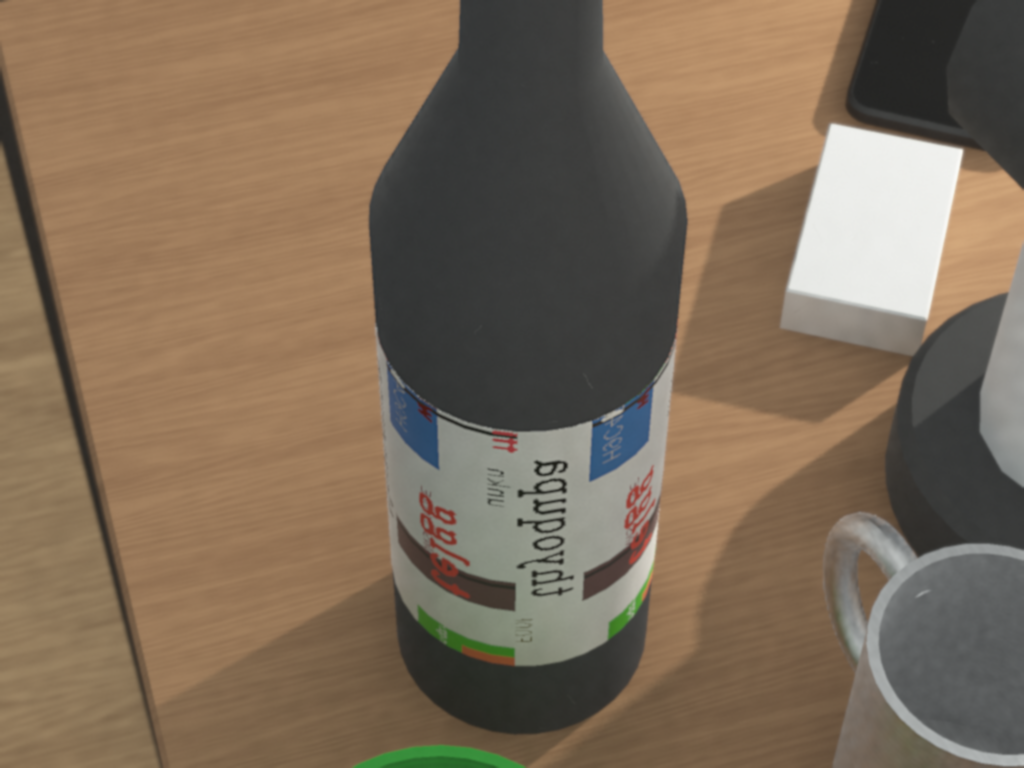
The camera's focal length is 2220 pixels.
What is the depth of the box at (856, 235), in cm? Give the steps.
Actual size ≈ 4.6 cm
Edges: (803, 225), (940, 253)
Size in the image = √((940 - 803)² + (253 - 225)²) = 140 px
Distance = focal length · actual size / size in the image = 2220 · 4.6 / 140 = 72.9 cm
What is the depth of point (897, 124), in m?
0.799
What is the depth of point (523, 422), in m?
0.531
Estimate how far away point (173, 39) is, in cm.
83.1
